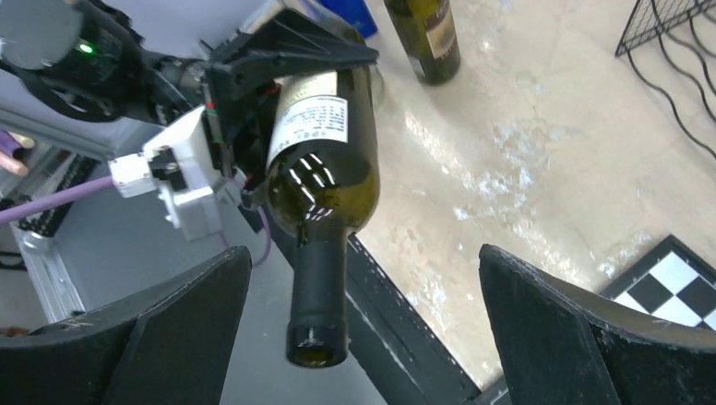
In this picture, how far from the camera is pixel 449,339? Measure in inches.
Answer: 21.7 inches
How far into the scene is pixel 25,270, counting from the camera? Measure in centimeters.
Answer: 203.7 centimeters
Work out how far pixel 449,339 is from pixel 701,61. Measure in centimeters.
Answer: 49.4 centimeters
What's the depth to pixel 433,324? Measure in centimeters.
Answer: 56.3 centimeters
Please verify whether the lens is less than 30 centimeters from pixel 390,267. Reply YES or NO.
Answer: NO
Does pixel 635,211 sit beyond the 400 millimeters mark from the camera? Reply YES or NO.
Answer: YES
